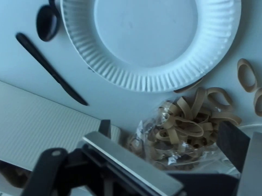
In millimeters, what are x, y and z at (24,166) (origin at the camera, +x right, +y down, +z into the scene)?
(-189, 122, 352)

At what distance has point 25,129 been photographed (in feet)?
1.30

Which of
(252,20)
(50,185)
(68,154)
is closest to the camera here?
(50,185)

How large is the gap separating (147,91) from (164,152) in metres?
0.12

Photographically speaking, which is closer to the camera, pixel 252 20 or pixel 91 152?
pixel 91 152

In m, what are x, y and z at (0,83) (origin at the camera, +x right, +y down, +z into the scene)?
(-0.292, -0.034, 0.444)

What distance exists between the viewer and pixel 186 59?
0.963ft

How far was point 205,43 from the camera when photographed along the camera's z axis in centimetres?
26.7

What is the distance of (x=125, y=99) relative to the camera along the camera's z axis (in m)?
0.40

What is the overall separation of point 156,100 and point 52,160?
29.6 centimetres

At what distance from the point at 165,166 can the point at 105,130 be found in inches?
11.30

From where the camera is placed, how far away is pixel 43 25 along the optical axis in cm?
29.6

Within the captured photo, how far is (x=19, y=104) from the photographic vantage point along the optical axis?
42.4cm

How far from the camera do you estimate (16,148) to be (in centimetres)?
36.5

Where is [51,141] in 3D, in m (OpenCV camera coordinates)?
(-0.160, 0.087, 0.398)

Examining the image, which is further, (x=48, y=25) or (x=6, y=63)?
(x=6, y=63)

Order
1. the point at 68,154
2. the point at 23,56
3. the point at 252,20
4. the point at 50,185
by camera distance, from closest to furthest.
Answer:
the point at 50,185 → the point at 68,154 → the point at 252,20 → the point at 23,56

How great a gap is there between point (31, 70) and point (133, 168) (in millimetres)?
384

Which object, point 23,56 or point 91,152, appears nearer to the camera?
point 91,152

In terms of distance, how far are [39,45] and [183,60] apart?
241 mm

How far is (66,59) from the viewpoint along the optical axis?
1.157 feet

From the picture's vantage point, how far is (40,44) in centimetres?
34.0

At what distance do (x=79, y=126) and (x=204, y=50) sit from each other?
0.985ft
